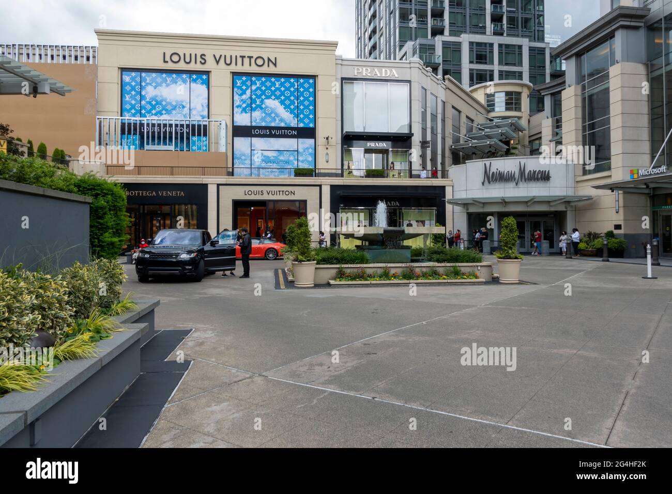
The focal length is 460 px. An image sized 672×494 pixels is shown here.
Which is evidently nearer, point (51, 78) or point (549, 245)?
point (51, 78)

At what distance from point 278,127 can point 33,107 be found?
58.7ft

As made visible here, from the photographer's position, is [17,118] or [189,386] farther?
[17,118]

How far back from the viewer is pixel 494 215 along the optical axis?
118ft

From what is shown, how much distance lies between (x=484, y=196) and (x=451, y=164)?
39.8 feet

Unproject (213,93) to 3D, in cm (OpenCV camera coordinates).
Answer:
(-964, -1212, 3631)

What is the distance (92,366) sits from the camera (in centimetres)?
382

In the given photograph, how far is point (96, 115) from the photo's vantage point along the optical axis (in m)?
34.5

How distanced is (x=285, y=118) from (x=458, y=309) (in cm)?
3053

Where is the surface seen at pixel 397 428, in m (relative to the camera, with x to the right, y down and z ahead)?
(0.53, 1.56, 3.96)

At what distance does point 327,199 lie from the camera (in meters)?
36.2

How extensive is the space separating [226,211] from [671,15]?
30.6 meters

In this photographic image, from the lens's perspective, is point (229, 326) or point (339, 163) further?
point (339, 163)

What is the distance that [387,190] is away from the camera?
37344 mm

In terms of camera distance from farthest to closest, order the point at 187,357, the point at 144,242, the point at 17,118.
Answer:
1. the point at 17,118
2. the point at 144,242
3. the point at 187,357

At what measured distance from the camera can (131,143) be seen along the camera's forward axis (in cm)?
3456

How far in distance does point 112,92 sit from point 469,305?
34.2m

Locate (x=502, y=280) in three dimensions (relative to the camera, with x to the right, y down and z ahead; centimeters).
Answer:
(585, 117, 1620)

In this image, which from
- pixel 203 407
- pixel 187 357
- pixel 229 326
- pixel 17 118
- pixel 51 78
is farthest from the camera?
pixel 17 118

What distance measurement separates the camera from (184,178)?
33.7 meters

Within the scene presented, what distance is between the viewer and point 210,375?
5.52 m

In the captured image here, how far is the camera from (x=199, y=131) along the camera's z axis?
35375 millimetres

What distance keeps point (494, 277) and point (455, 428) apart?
1398 centimetres
